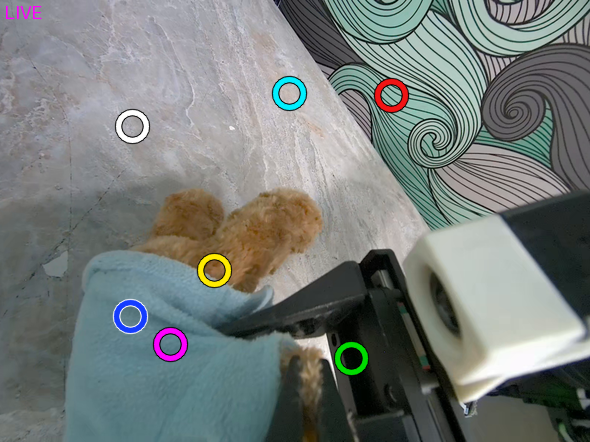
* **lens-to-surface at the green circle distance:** 14cm
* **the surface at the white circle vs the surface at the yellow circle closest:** The surface at the yellow circle
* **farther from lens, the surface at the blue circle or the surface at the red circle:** The surface at the red circle
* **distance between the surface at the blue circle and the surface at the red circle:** 64cm
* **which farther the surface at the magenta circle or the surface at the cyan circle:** The surface at the cyan circle
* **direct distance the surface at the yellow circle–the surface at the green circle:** 9cm
